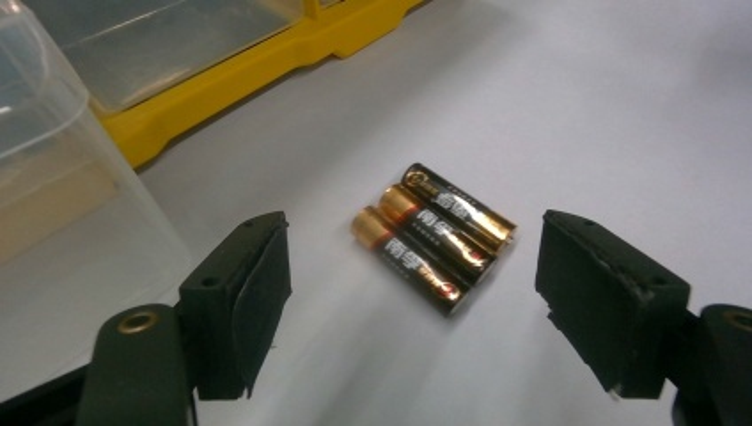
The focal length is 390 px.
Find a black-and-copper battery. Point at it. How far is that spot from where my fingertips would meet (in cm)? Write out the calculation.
Where the fingertips would meet: pixel (408, 238), depth ≈ 11.4 cm
Black-and-copper battery: pixel (403, 256), depth ≈ 13.9 cm
Ahead = object depth − fingertip depth = 13.9 − 11.4 = 2.5 cm
Right of the fingertips ≈ 0.0 cm
Down from the fingertips ≈ 0.8 cm
Distance = √(ahead² + right² + down²) = √(2.5² + 0.0² + 0.8²) = 2.6 cm
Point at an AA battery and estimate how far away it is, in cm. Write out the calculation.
Position in the image: (453, 249)
Edge pixels: (383, 194), (483, 273)
Span in the image = √((483 − 383)² + (273 − 194)²) = 127 px
Real span ≈ 4.8 cm
Distance from the camera = focal length × real span / span in the image = 390 × 4.8 / 127 = 14.7 cm
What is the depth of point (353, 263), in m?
0.147
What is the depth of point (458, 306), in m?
0.134
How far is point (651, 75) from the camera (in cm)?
22.3
